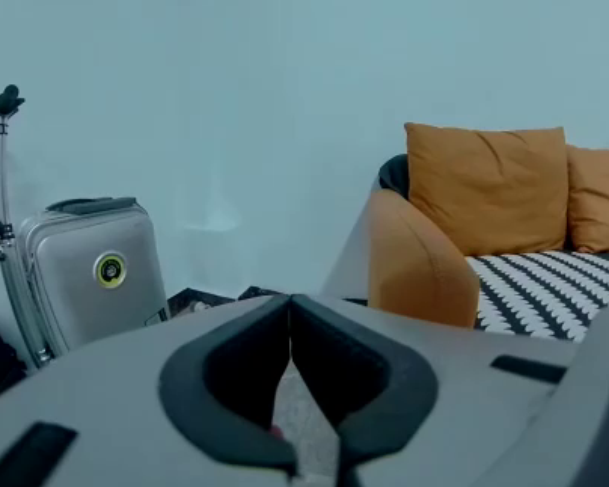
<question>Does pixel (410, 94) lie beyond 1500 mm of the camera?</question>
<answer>Nope.</answer>
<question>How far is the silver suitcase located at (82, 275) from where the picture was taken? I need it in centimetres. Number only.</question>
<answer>34.8</answer>
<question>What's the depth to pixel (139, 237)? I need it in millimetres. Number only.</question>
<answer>478</answer>
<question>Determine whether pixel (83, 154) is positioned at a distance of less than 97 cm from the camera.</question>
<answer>Yep.</answer>
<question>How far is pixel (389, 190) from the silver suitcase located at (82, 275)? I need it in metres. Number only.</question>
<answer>0.809</answer>
